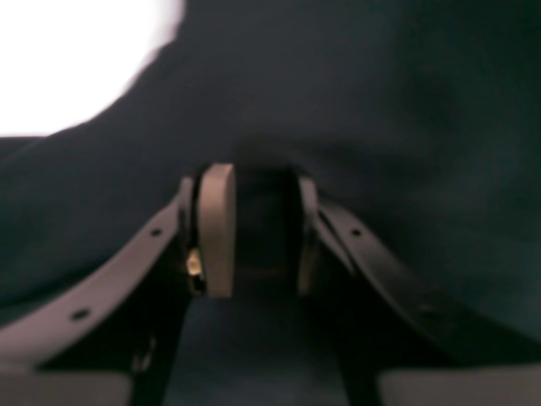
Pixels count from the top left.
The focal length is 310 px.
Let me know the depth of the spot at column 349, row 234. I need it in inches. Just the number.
3.2
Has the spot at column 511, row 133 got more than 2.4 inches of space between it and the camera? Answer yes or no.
yes
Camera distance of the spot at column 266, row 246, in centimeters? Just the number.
12.2
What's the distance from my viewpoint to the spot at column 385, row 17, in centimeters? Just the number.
12.1
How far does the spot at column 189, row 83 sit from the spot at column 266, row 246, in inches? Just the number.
3.1
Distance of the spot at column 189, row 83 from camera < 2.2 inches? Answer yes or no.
no
